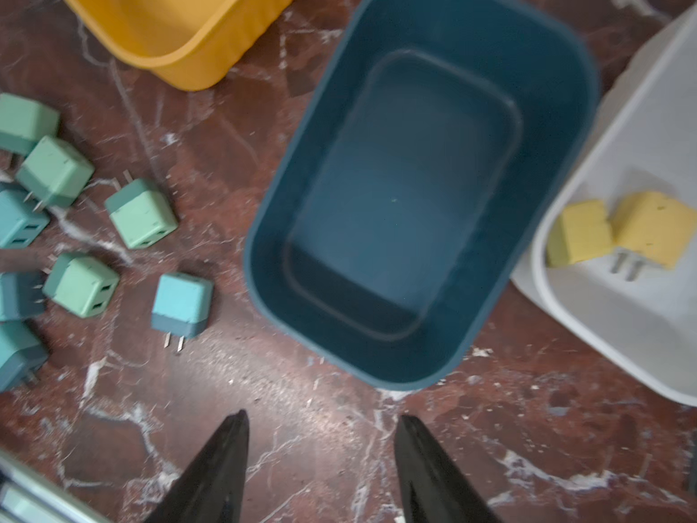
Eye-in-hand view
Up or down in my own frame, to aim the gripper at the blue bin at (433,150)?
It's up.

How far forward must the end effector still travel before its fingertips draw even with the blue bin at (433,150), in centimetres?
Estimated 20.3 centimetres.

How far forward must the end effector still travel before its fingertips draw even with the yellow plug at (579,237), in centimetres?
Estimated 14.3 centimetres.

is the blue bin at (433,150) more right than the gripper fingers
yes

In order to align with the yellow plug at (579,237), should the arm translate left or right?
I'm going with right.

